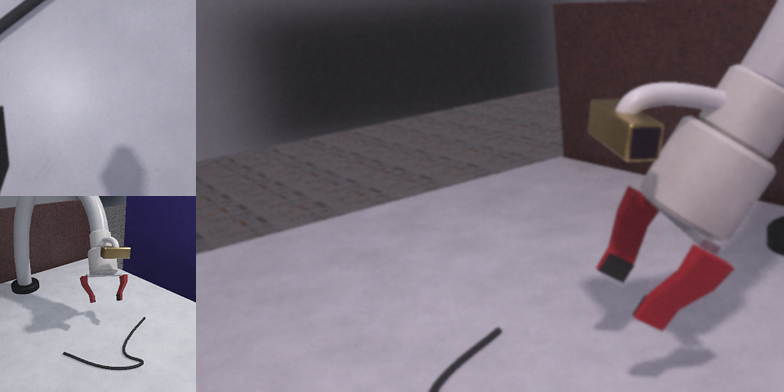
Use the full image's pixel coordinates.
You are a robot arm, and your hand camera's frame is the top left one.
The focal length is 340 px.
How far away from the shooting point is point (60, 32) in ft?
0.598

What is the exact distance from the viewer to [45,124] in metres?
0.178

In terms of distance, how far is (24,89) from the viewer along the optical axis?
17.8 centimetres

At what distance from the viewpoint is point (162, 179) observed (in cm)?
18.4
